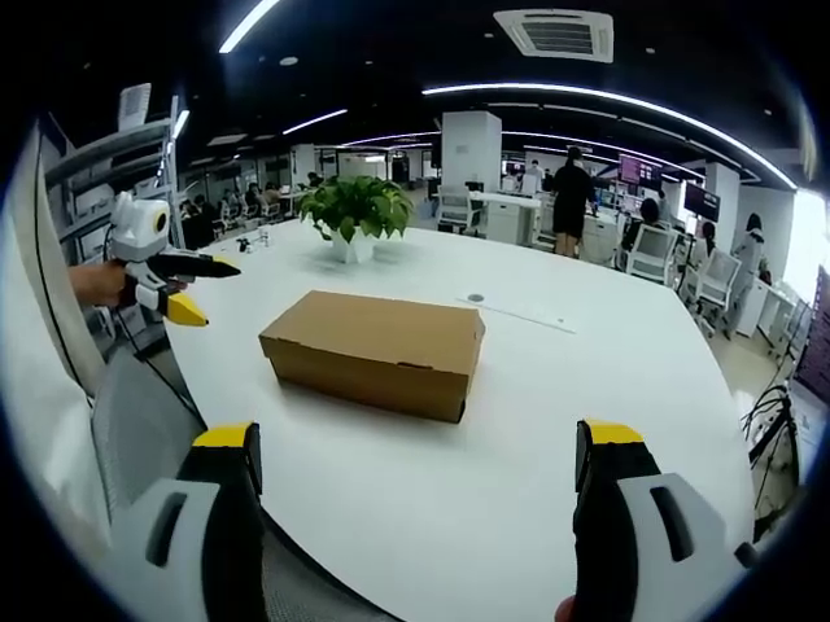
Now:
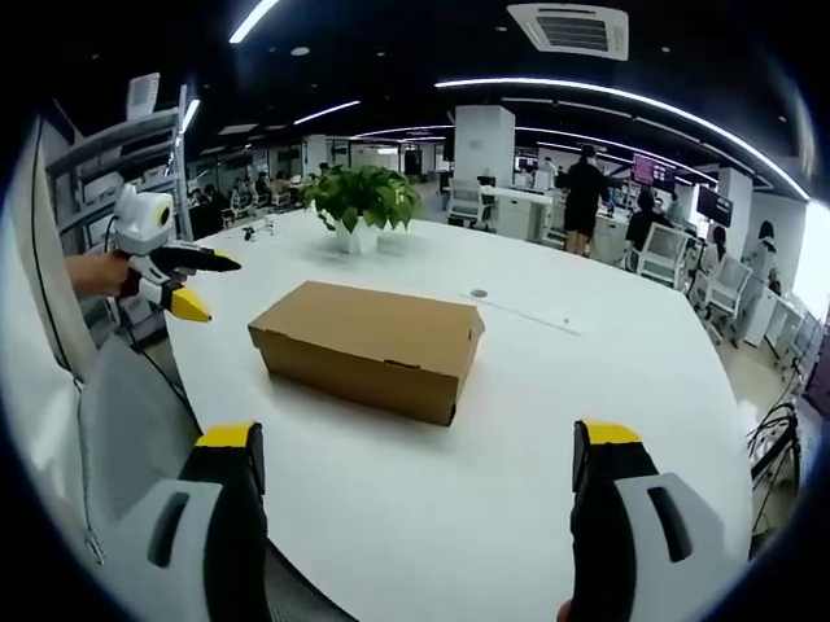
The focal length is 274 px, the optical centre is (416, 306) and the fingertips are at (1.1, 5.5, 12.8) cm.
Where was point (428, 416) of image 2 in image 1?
[439, 414]
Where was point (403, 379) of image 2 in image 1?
[415, 379]
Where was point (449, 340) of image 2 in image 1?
[454, 341]
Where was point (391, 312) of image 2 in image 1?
[397, 318]
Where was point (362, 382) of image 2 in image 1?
[373, 385]
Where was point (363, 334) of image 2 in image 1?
[374, 340]
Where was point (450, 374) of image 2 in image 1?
[461, 372]
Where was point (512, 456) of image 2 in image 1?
[519, 450]
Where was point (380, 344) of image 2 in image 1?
[388, 347]
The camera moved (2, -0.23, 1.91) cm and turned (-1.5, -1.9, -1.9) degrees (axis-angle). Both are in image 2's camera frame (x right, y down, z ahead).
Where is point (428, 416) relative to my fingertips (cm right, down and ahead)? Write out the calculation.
Same point in image 1: (439, 414)
Lens distortion: small
Corrected for the turn = (439, 414) rotated by (1.5, 1.9, 1.9) degrees = (444, 407)
Disparity in x = 444 − 428 = 16 px
Pixels from centre = 444 − 416 = 28 px
Depth = (focal length × move right − pixels from centre × move ahead) / disparity = (274 × 2 − 28 × 1.91) / 16 = (548 − 53.48) / 16 = 494.52 / 16 = 30.9 cm
Right of the camera ≈ 1.5 cm
Down from the camera ≈ 13.3 cm
From the fingertips = (right, down, depth) − fingertips = (1.5, 13.3, 30.9) − (1.1, 5.5, 12.8) = (0.4, 7.8, 18.1) cm
Between the fingers? no
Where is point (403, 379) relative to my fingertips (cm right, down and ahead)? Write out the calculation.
Same point in image 1: (415, 379)
Lens distortion: small
Corrected for the turn = (415, 379) rotated by (1.5, 1.9, 1.9) degrees = (422, 371)
Disparity in x = 422 − 403 = 19 px
Pixels from centre = 422 − 416 = 6 px
Depth = (focal length × move right − pixels from centre × move ahead) / disparity = (274 × 2 − 6 × 1.91) / 19 = (548 − 11.46) / 19 = 536.54 / 19 = 28.2 cm
Right of the camera ≈ -1.3 cm
Down from the camera ≈ 7.7 cm
From the fingertips = (right, down, depth) − fingertips = (-1.3, 7.7, 28.2) − (1.1, 5.5, 12.8) = (-2.4, 2.2, 15.4) cm
Between the fingers? no
